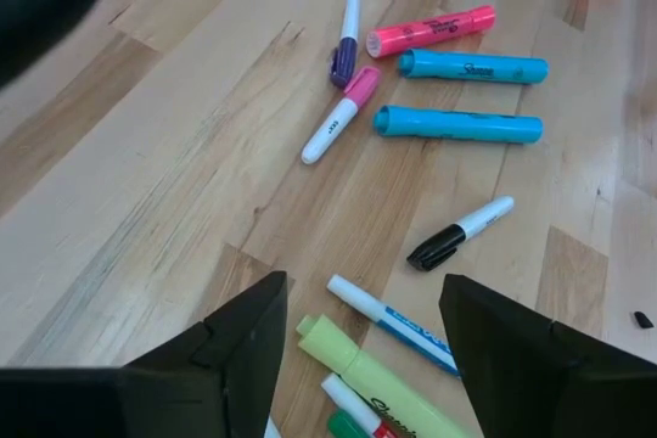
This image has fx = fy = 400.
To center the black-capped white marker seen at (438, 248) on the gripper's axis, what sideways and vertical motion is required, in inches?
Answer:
right 1.9 in, down 1.3 in
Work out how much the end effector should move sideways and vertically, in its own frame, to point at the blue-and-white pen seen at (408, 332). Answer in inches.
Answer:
right 1.1 in, down 2.5 in
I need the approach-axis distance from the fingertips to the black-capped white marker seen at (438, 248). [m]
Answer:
roughly 0.103 m
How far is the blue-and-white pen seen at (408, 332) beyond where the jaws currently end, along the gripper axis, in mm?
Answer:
roughly 68 mm
